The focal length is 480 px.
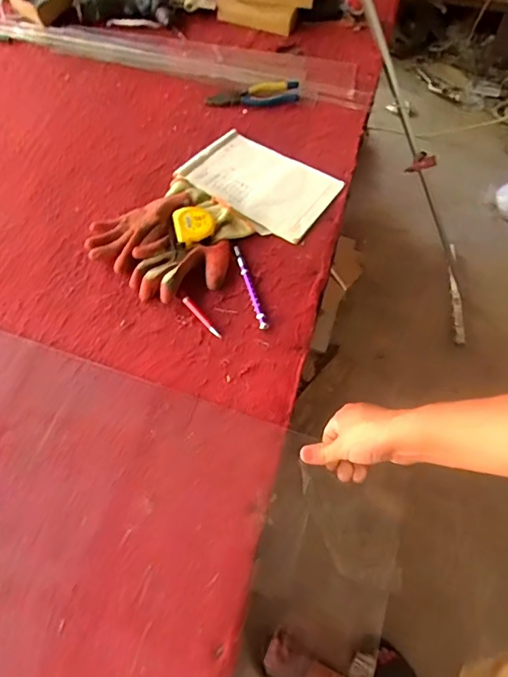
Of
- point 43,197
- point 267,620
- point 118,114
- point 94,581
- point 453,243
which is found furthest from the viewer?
point 453,243

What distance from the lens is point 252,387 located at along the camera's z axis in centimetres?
68.5

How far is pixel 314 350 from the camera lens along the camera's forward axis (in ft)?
5.432

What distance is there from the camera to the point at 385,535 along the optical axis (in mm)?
1345

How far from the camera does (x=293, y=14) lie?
1220 millimetres

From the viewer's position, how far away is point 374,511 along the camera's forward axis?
4.443ft

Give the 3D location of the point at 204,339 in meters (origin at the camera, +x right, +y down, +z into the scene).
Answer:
(-0.074, 0.002, 0.725)

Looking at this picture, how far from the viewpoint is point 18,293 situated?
767 mm

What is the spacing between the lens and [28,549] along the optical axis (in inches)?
22.47

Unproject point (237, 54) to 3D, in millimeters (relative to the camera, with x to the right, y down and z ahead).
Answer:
(-38, -679, 1160)

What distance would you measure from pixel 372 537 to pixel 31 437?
1028mm

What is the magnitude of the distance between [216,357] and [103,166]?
46.8 cm

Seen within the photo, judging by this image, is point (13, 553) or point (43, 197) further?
point (43, 197)

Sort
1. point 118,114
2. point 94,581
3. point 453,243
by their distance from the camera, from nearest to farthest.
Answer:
point 94,581 → point 118,114 → point 453,243

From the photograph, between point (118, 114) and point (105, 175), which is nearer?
point (105, 175)

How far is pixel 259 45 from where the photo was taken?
1205 millimetres

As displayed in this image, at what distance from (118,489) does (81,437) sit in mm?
90

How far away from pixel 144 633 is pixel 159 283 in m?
0.468

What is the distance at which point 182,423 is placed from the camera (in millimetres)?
657

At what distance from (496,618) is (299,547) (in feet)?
1.774

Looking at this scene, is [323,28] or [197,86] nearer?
[197,86]

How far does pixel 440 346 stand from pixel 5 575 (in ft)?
5.361

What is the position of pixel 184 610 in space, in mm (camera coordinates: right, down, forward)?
(-79, 306, 545)
